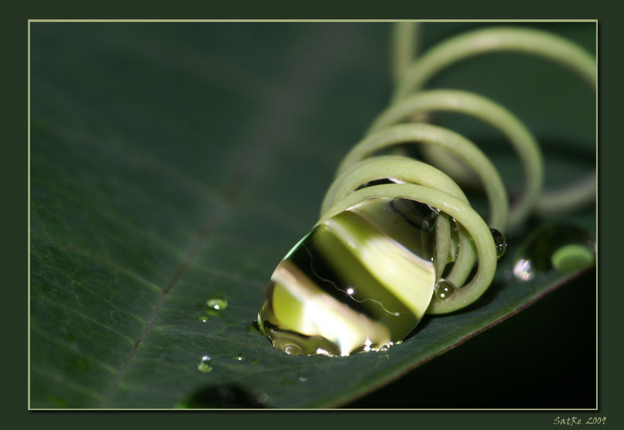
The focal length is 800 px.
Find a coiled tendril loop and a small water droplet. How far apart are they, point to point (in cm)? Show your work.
Coiled tendril loop: at (457, 147), depth ~ 3.3 cm
Small water droplet: at (555, 251), depth ~ 3.6 cm
Difference across the image ~ 0.7 cm
Depth difference = 3.6 - 3.3 = 0.3 cm
Straight-line distance = sqrt(difference across the image**2 + depth difference**2) = sqrt(0.7**2 + 0.3**2) = 0.8 cm
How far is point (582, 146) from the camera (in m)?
0.05
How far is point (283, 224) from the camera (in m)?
0.04
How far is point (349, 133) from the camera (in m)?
0.05
